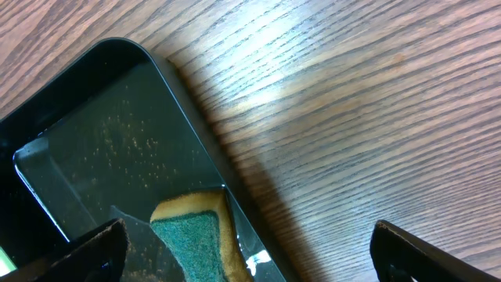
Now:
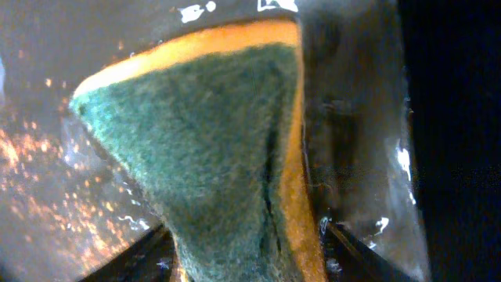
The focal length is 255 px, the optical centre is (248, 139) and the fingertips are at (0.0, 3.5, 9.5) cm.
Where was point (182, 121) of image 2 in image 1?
[183, 232]
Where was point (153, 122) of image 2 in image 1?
[175, 231]
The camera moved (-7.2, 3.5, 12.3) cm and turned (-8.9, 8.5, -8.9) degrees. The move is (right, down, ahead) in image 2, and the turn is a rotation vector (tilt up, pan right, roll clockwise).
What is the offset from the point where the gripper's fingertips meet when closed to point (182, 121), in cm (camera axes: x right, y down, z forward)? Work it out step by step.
Same point in image 1: (183, 232)
Lens distortion: small
Corrected for the turn = (183, 232) rotated by (8.9, -8.5, 8.9) degrees = (133, 179)
Disparity in y = 179 - 121 = 58 px
Pixels from centre = 179 - 139 = 40 px
Depth = (focal length * move down - pixels from centre * move ahead) / disparity = (255 * 3.5 - 40 * 12.3) / 58 = (892.5 - 492) / 58 = 400.5 / 58 = 6.9 cm
Right of the camera = (x - centre x) * depth / focal length = (182 - 248) * 6.9 / 255 = -1.8 cm
Down from the camera = (y - centre y) * depth / focal length = (121 - 139) * 6.9 / 255 = -0.5 cm
From the fingertips = (right, down, depth) - fingertips = (-1.8, -0.5, 6.9) - (0.0, 3.5, 9.5) = (-1.8, -4.0, -2.6) cm
If I closed now, would that point be between the fingertips? no
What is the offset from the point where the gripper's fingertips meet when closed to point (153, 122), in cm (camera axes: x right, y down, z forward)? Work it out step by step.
Same point in image 1: (175, 231)
Lens distortion: small
Corrected for the turn = (175, 231) rotated by (8.9, -8.5, 8.9) degrees = (125, 177)
Disparity in y = 177 - 122 = 55 px
Pixels from centre = 177 - 139 = 38 px
Depth = (focal length * move down - pixels from centre * move ahead) / disparity = (255 * 3.5 - 38 * 12.3) / 55 = (892.5 - 467.4) / 55 = 425.1 / 55 = 7.7 cm
Right of the camera = (x - centre x) * depth / focal length = (153 - 248) * 7.7 / 255 = -2.9 cm
Down from the camera = (y - centre y) * depth / focal length = (122 - 139) * 7.7 / 255 = -0.5 cm
From the fingertips = (right, down, depth) - fingertips = (-2.9, -0.5, 7.7) - (0.0, 3.5, 9.5) = (-2.9, -4.0, -1.8) cm
If I closed now, would that point be between the fingertips? no
